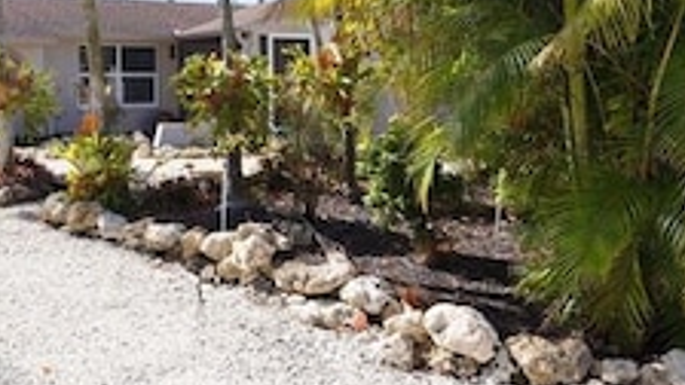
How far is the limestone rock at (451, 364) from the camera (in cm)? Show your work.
Endpoints: (425, 358), (482, 373)
True size ≈ 33.5 cm
Size in pixels = √((482 - 425)² + (373 - 358)²) = 59 px
Focal length ≈ 850 px
Distance from the camera = focal length · true size / size in pixels = 850 · 33.5 / 59 = 482.6 cm
